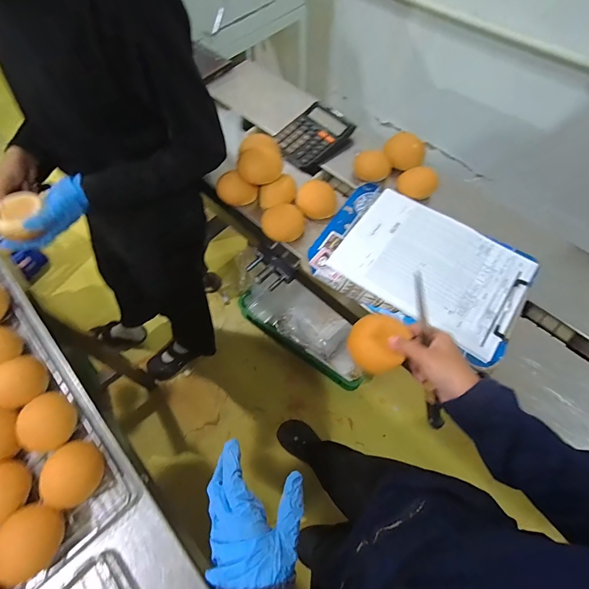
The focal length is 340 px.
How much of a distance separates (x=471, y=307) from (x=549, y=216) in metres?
1.34

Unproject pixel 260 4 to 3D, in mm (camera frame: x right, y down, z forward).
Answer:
(-115, -986, 1161)

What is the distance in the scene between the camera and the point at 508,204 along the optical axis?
163.5 centimetres

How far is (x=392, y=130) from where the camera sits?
1740 mm

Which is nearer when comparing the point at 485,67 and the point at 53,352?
the point at 53,352

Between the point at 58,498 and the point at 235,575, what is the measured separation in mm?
303

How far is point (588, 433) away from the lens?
18.81 inches

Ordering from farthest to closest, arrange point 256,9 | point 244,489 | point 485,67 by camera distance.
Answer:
point 485,67 → point 256,9 → point 244,489

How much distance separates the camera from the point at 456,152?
1.63 m

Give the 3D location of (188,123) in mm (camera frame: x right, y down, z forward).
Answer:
(-169, -272, 544)

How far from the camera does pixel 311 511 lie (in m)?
1.16

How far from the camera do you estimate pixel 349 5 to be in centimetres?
141.4

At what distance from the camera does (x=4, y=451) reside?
0.49 m

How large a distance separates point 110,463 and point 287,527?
1.020 ft

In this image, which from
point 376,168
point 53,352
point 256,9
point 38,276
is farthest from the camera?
point 38,276

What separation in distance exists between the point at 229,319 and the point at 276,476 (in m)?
0.67

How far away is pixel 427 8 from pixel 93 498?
1729 millimetres

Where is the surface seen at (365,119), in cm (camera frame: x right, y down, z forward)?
(36.4, -90.4, 176.6)

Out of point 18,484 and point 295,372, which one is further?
point 295,372

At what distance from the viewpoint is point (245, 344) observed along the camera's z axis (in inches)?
56.33

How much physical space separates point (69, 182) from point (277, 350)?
1.02 metres

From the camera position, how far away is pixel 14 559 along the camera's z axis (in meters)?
0.42

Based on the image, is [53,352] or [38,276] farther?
[38,276]
